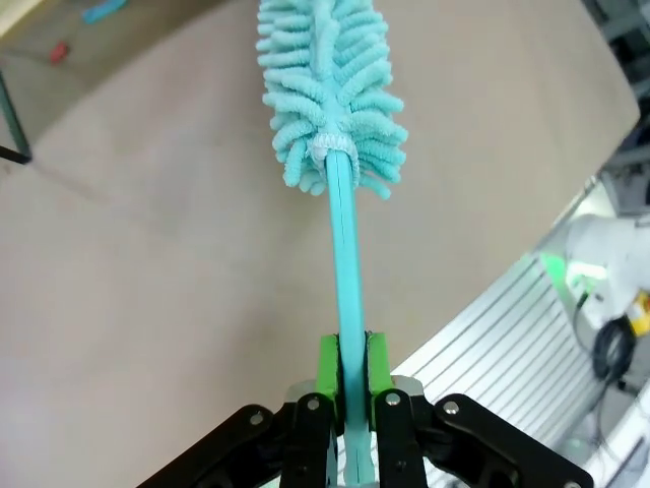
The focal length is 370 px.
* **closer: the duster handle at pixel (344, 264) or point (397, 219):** the duster handle at pixel (344, 264)
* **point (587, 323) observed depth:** 573 mm
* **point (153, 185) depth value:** 308 mm
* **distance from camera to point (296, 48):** 145 mm
